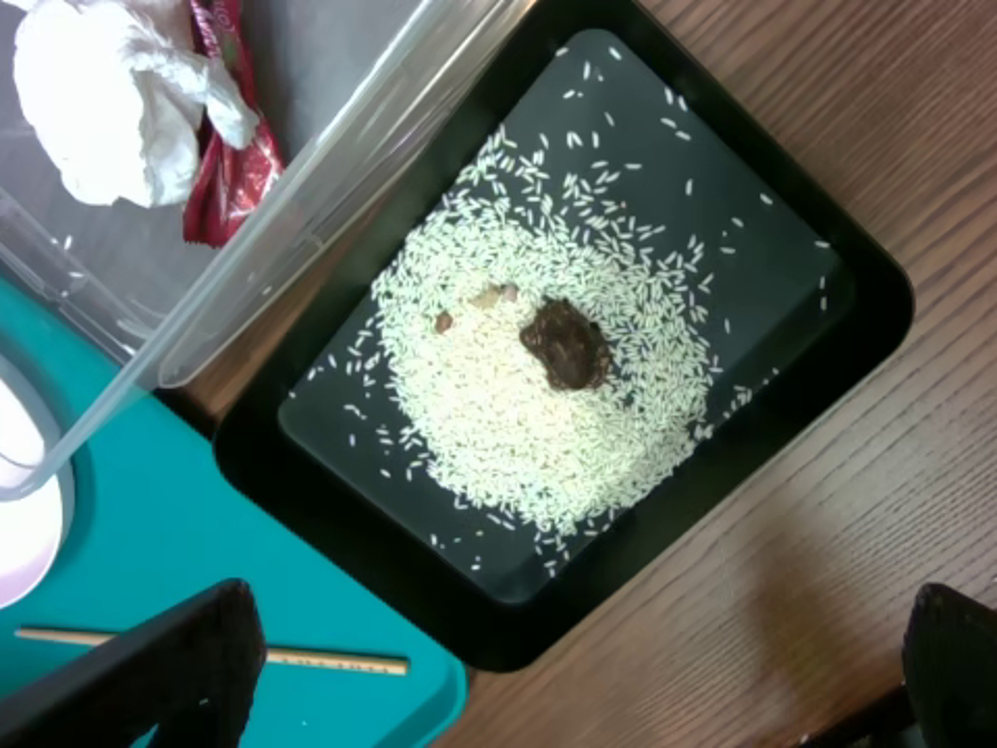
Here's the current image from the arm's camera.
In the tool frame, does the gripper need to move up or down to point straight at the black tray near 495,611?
Shift down.
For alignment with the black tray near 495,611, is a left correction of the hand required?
yes
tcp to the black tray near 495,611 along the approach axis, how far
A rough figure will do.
It's 8 inches.
